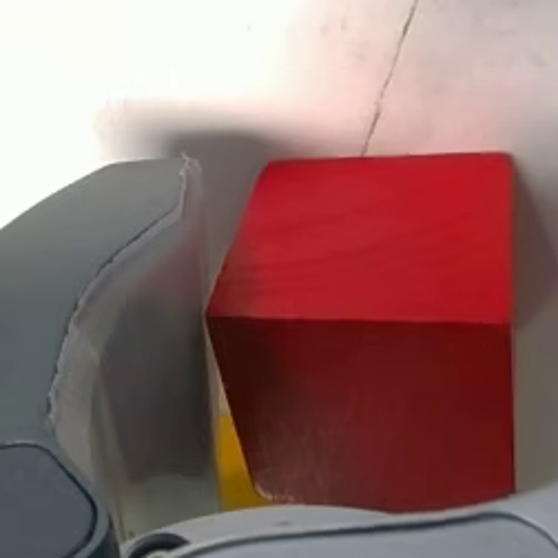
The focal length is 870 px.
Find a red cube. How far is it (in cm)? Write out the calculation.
Pixel: (362, 300)
Opposite edges: (211, 332), (512, 332)
Apparent size = 512 - 211 = 301 px
Physical size ≈ 3.7 cm
Distance from the camera = focal length · physical size / apparent size = 870 · 3.7 / 301 = 10.7 cm
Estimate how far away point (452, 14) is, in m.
0.122
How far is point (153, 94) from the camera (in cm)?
14.5
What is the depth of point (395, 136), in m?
0.136
